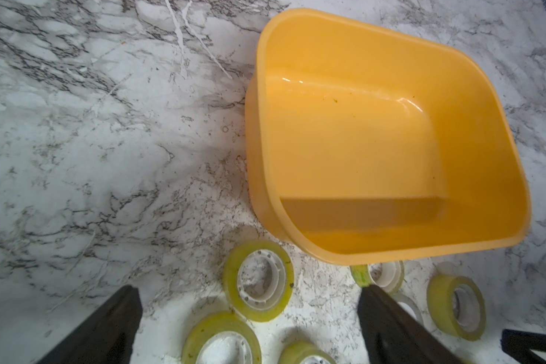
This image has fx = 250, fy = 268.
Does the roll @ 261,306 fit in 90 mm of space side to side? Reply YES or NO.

YES.

